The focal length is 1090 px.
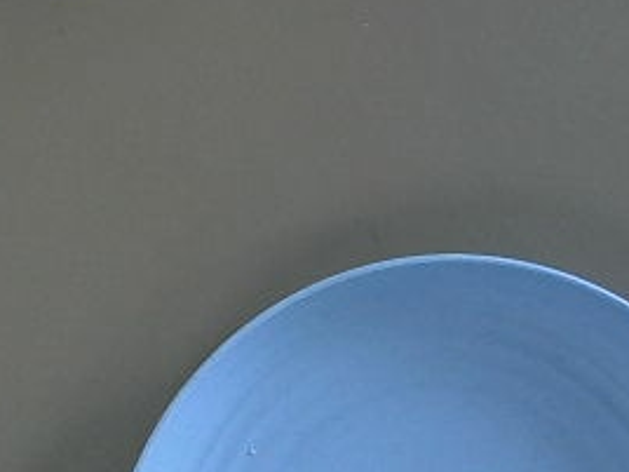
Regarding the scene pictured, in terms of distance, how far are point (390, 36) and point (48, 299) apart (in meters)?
0.152

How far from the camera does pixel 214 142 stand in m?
0.383

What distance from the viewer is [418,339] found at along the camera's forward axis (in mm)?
385

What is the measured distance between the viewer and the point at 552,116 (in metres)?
0.393

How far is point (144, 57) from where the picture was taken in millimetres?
379

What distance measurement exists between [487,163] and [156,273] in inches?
4.85

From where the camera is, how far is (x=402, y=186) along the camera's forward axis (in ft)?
1.278

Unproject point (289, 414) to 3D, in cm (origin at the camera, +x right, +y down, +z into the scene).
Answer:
(-0.9, 6.1, 38.5)

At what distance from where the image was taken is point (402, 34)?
15.24 inches

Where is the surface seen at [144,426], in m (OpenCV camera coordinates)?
(-0.059, 0.066, 0.384)

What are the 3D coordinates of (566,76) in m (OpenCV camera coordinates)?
(0.090, -0.057, 0.393)

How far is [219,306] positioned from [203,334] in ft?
0.037

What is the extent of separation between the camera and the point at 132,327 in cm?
38.2

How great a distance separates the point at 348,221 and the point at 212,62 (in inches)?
2.92

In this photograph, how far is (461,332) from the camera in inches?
15.12

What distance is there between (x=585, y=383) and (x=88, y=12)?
0.706 ft

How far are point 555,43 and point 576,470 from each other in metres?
0.149

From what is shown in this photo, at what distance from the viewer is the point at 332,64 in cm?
38.5
